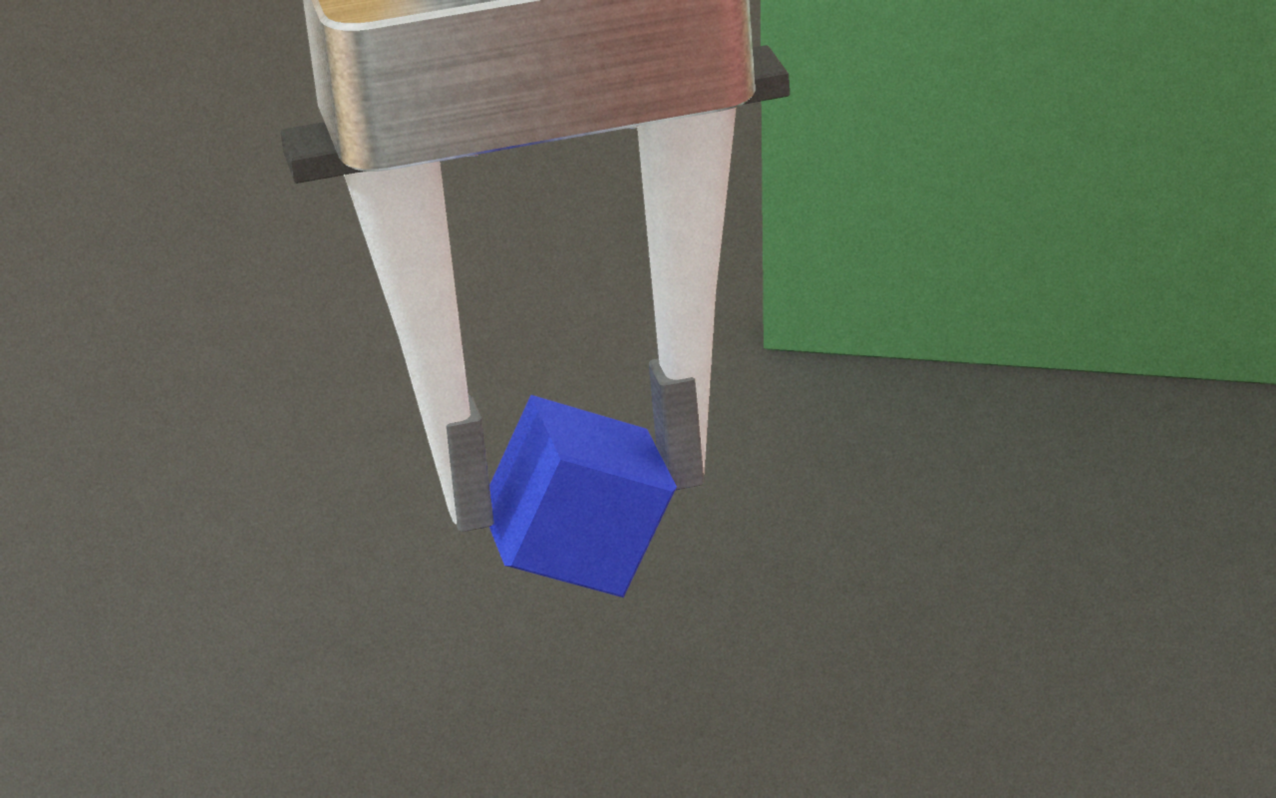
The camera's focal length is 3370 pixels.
- the spot at pixel column 584, row 557 z distance from camera (meters): 0.7
- the cube seen at column 578, row 497 depth value (meters): 0.7
- dist the cube seen at column 578, row 497 to the spot at pixel column 939, row 690 (meters): 1.4
- depth of the spot at pixel column 939, row 690 (meters): 2.1
